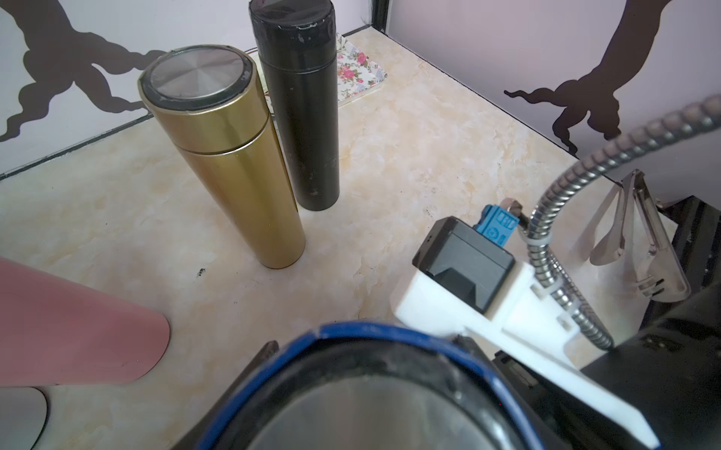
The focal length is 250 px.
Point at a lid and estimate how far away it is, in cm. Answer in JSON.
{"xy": [294, 25], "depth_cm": 17.2}
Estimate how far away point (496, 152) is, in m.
0.45
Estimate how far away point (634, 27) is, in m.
0.38
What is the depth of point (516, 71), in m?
0.52
